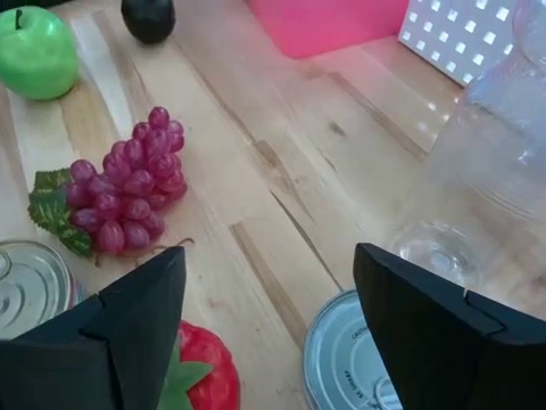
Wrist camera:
Along the camera's viewing axis, the red tomato at pixel (207, 370) is 16.4 centimetres out.
From the viewpoint of this photo, the blue-labelled tin can at pixel (347, 365) is 19.3 centimetres away.
The distance from the camera to the surface at (150, 369) is 7.6 centimetres.
Straight-line distance, the blue-labelled tin can at pixel (347, 365) to the surface at (131, 333): 15.5 centimetres.
